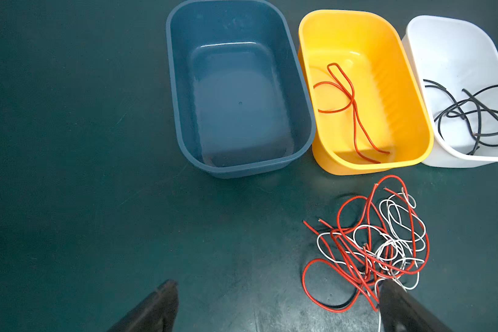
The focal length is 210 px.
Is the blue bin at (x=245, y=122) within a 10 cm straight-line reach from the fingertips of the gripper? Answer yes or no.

no

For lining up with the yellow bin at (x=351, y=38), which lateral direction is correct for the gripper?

right

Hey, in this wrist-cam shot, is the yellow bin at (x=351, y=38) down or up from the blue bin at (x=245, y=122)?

up

